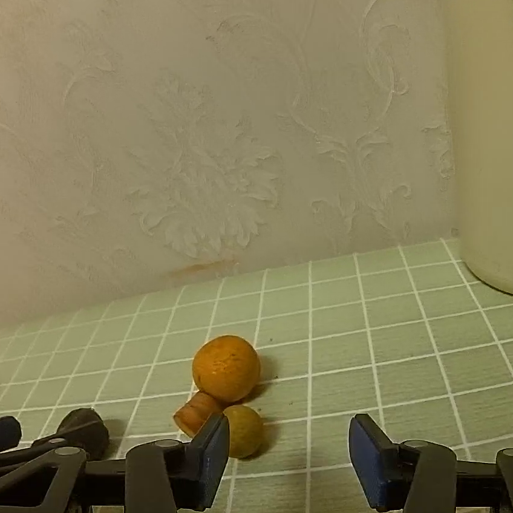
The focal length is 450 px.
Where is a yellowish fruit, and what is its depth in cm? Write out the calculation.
Pixel: (227, 365)
Edge pixels: (199, 348), (254, 386)
Apparent size = √((254 - 199)² + (386 - 348)²) = 67 px
Actual size ≈ 3.7 cm
Distance = focal length · actual size / apparent size = 450 · 3.7 / 67 = 24.9 cm
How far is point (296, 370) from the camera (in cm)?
26.8
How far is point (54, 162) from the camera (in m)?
0.359
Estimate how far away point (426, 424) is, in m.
0.210
